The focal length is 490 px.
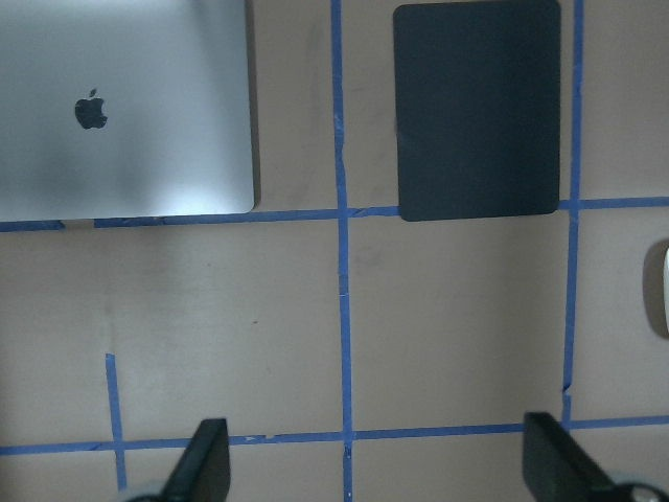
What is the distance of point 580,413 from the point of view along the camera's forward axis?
53.1 centimetres

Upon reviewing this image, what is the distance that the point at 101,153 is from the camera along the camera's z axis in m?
0.472

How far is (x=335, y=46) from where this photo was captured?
1.547 ft

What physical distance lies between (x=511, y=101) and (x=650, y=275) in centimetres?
23.7

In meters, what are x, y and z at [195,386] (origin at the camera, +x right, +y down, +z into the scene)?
(-0.149, 0.144, 0.516)

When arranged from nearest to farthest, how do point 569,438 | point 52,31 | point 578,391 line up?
point 569,438 → point 52,31 → point 578,391

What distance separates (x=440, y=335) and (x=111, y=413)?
36.0 centimetres

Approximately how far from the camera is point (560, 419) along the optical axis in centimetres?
53.2

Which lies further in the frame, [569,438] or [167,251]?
[167,251]

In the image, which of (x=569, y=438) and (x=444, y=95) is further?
(x=444, y=95)

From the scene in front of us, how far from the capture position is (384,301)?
50.8 cm

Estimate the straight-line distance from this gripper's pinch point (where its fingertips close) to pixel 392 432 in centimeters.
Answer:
39.7

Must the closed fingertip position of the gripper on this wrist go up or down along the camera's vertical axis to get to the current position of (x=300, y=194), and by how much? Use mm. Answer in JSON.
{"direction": "up", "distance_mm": 115}

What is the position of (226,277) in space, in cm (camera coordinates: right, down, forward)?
(-11.4, 2.7, 50.0)

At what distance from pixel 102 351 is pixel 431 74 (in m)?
0.438

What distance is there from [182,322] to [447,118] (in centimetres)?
34.1

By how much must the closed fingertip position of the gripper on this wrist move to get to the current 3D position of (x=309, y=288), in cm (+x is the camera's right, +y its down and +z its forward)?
(-4.0, -1.9, 34.4)

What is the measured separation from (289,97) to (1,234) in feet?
1.053

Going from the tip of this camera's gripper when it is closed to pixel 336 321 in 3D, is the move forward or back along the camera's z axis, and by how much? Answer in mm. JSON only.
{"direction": "forward", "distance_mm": 350}

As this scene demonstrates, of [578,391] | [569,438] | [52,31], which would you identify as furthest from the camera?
[578,391]

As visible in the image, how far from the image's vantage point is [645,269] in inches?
20.10

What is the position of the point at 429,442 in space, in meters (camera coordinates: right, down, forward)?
(0.101, 0.210, 0.531)

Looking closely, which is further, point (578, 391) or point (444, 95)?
point (578, 391)

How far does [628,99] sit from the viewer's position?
0.486 metres

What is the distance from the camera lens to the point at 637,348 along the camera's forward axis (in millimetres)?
523

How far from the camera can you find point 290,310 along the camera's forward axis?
0.507m

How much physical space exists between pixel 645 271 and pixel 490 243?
0.555 feet
